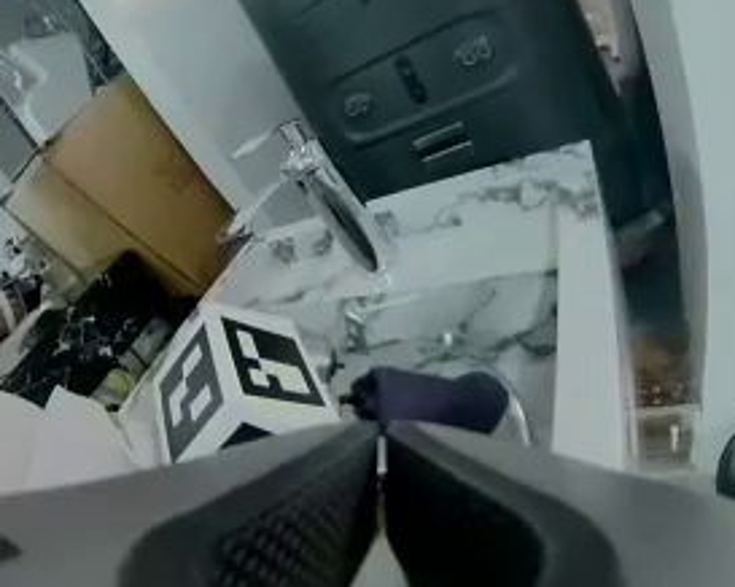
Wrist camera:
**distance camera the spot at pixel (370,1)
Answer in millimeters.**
536

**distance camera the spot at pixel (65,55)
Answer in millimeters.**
1174

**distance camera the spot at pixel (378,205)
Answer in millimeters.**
433

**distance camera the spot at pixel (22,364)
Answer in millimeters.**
628

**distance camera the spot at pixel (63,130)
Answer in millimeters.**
632

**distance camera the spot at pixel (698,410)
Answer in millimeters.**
545

